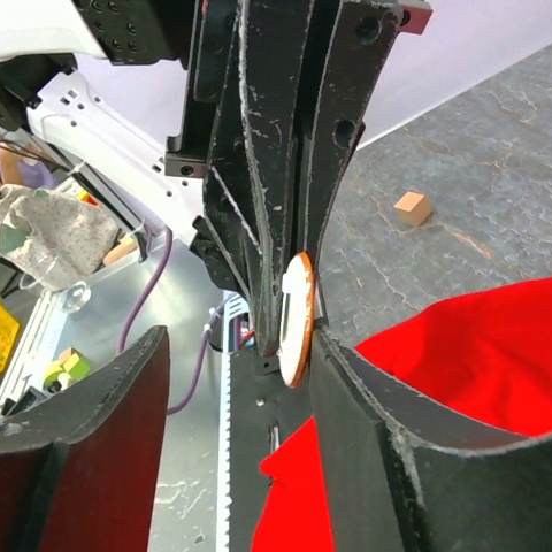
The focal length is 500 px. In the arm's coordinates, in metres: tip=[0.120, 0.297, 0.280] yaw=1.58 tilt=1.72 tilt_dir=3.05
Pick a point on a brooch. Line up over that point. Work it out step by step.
Brooch: at (296, 316)
Spot straight below the gripper: below the picture
Gap right in the picture ≈ 0.014 m
Gap up in the picture ≈ 0.008 m
Picture right, in the arm's axes = (cos(yaw), sin(yaw)) = (cos(1.58), sin(1.58)) = (-0.009, 1.000)
Picture up, in the arm's axes = (-sin(yaw), cos(yaw)) = (-1.000, -0.009)
Move = gap right × picture right + gap up × picture up = 0.014 × (-0.009, 1.000) + 0.008 × (-1.000, -0.009) = (-0.008, 0.014) m
Target = tip + move = (0.120, 0.297) + (-0.008, 0.014) = (0.112, 0.311) m
Distance to move = √((-0.008)² + 0.014²) = 0.016 m
Lined up before moving (within 0.02 m)? 0.016 < 0.02, so yes
